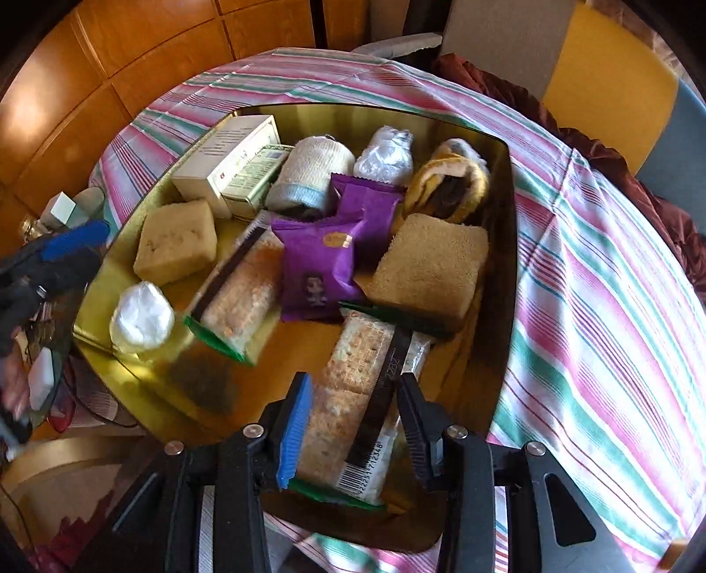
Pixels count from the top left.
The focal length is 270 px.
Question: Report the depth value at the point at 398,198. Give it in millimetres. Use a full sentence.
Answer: The photo places the point at 398,198 at a depth of 162 mm.

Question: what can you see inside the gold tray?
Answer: there are purple snack packets, clear packets of crackers, small boxes, brown sponge-like blocks, rolled-up cloth items and some crumpled whitish balls.

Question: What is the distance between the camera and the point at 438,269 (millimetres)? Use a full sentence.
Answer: The camera is separated from the point at 438,269 by 139 mm.

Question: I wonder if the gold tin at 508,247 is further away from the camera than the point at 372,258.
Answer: no

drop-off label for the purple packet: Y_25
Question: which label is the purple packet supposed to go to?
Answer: label Y_25

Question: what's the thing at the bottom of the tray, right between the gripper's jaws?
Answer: it's a clear packet of crackers or biscuits with a black stripe and green ends.

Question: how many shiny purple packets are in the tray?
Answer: two

